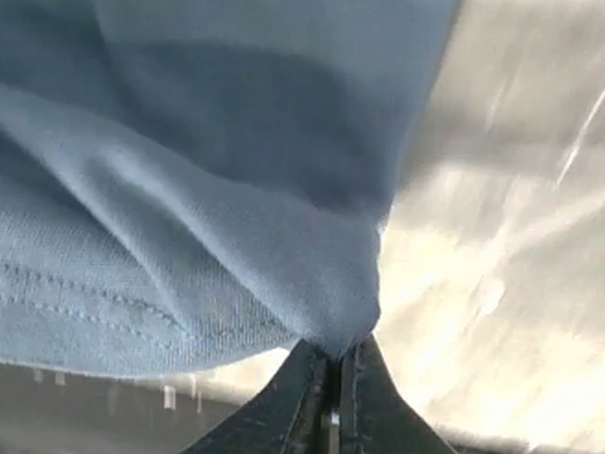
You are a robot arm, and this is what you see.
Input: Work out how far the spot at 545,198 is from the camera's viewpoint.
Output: approx. 7.5 in
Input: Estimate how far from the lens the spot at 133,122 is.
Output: approx. 7.7 in
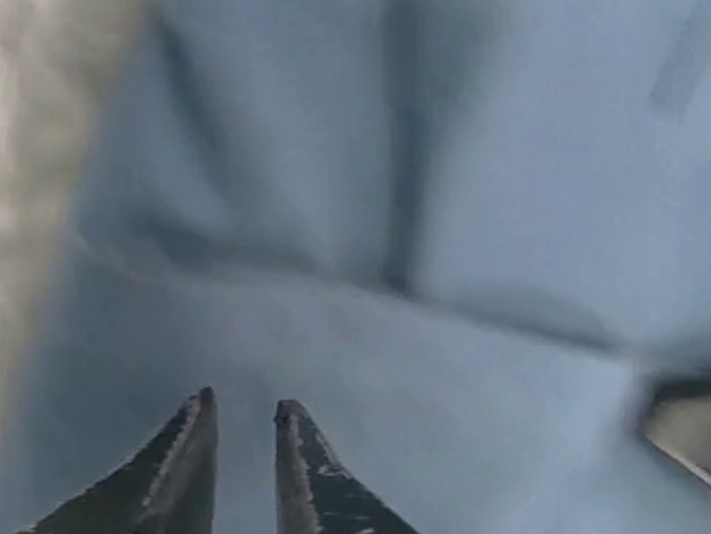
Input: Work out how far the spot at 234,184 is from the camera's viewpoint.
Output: approx. 6.5 in
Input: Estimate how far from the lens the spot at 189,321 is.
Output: approx. 6.5 in
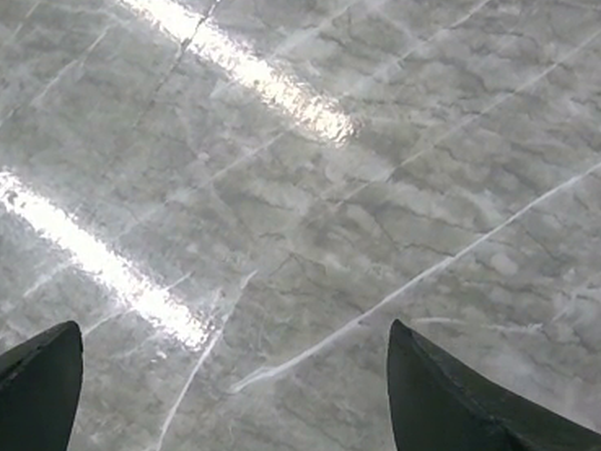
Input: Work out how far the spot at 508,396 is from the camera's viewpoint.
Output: approx. 4.0 in
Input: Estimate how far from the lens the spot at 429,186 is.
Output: approx. 9.8 in
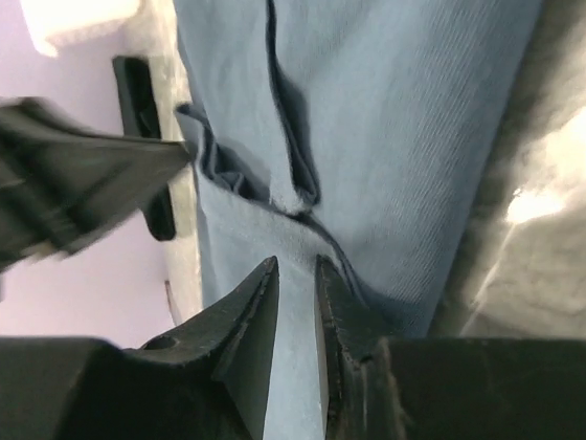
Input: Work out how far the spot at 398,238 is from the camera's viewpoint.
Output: approx. 4.1 in
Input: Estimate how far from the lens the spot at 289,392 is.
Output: approx. 7.9 in
